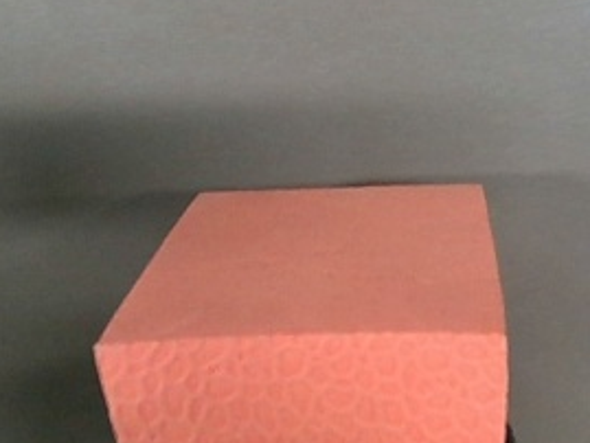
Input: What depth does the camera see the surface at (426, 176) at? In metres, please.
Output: 0.216 m
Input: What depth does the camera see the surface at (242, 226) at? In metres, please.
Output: 0.160 m
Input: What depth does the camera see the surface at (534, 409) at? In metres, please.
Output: 0.222 m
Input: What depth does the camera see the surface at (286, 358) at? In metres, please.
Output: 0.119 m
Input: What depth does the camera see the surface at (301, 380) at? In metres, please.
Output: 0.120 m
